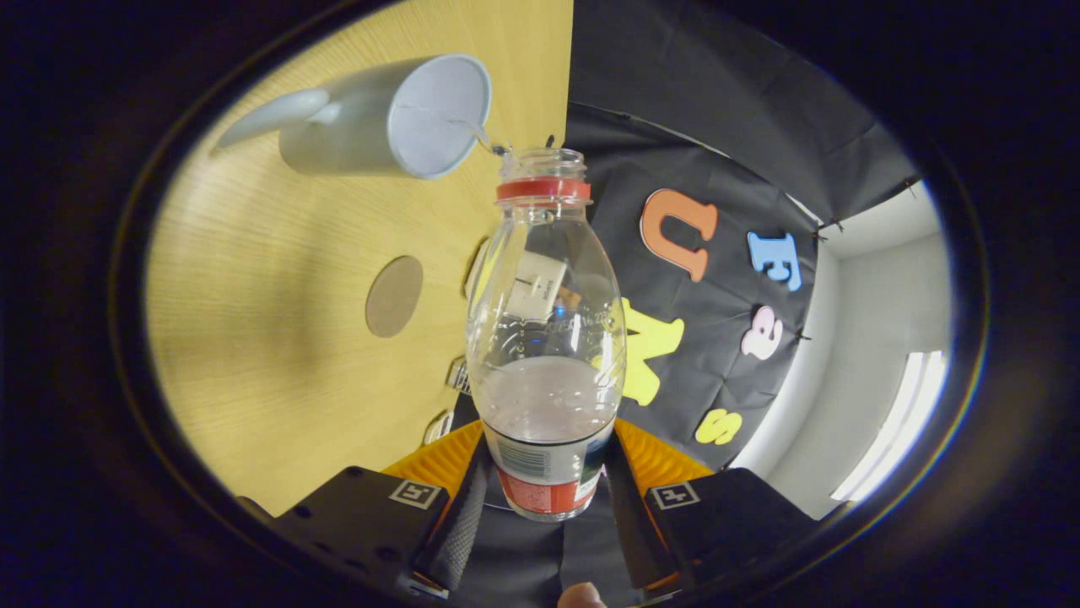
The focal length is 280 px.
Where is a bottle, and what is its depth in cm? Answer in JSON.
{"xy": [545, 326], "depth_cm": 8.6}
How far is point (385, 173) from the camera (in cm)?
9.6
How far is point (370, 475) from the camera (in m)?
0.07
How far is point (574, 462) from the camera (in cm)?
10.0
